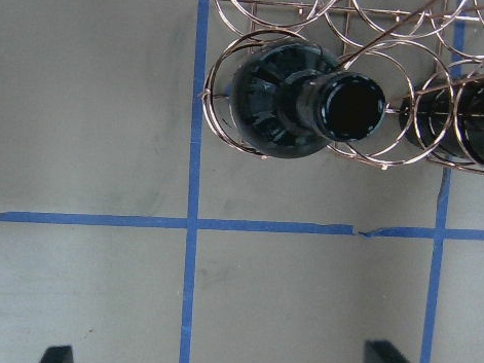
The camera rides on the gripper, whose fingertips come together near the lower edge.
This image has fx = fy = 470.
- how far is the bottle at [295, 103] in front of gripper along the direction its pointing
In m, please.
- 0.073 m
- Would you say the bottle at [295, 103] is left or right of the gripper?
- Right
